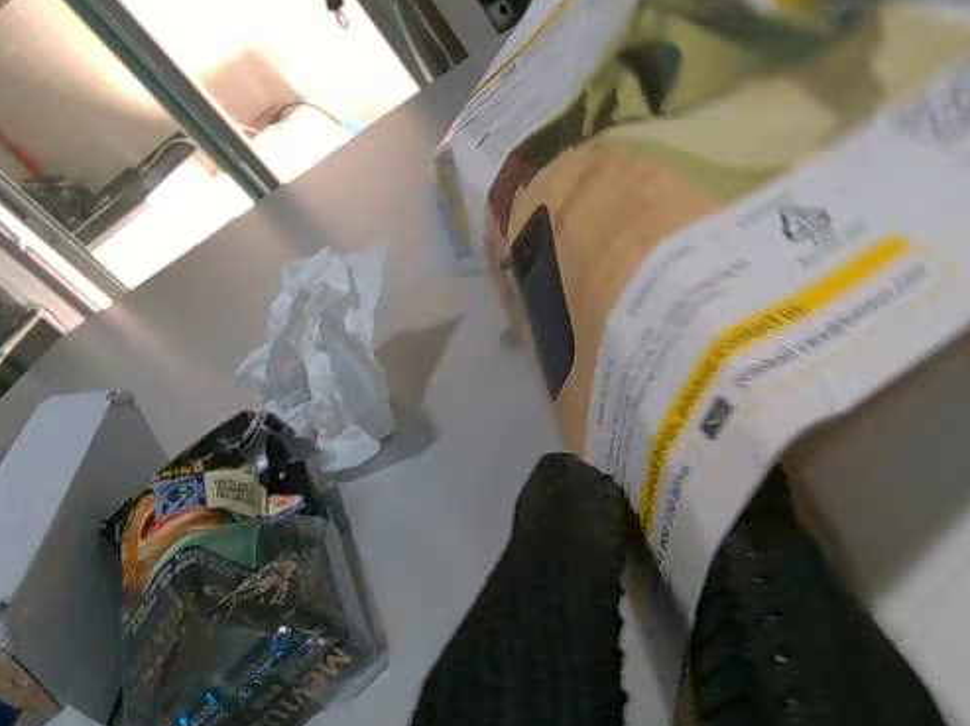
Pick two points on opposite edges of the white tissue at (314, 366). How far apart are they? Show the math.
Real size ≈ 7.1 cm
Edges: (308, 257), (320, 467)
Size in pixels = sqrt((320 - 308)^2 + (467 - 257)^2) = 210 px
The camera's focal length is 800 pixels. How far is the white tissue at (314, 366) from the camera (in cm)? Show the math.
Depth = focal length * real size / size in pixels = 800 * 7.1 / 210 = 27.0 cm
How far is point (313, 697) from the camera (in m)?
0.175
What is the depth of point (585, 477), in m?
0.085
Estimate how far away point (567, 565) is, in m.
0.070
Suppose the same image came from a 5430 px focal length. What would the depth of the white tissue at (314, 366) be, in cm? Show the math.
Depth = focal length * real size / size in pixels = 5430 * 7.1 / 210 = 183.6 cm
